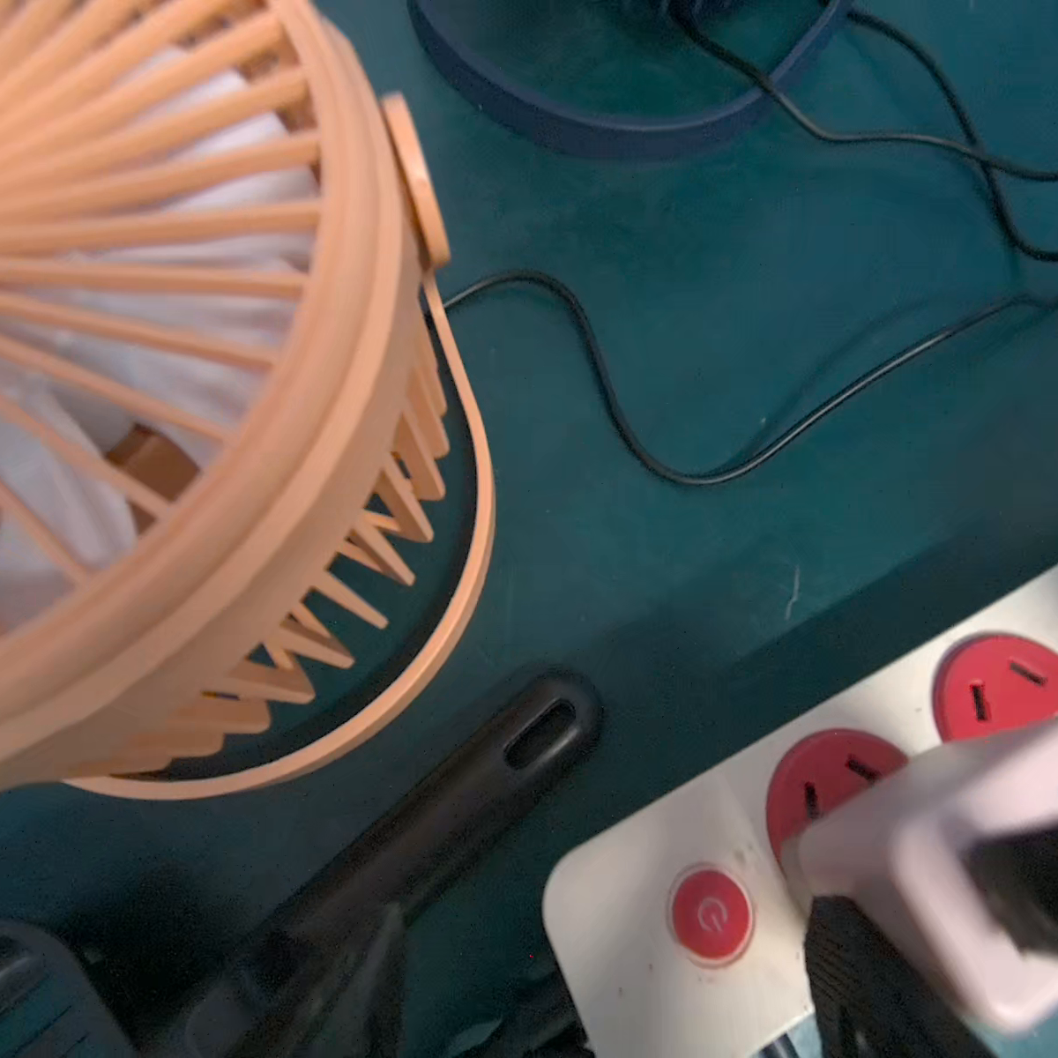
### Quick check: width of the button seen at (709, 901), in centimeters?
Around 1.8 cm.

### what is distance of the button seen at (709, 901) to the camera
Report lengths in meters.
Around 0.134 m.

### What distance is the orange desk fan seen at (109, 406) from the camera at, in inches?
Around 3.1 in.

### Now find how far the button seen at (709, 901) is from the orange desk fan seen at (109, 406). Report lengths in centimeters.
Around 13.9 cm.

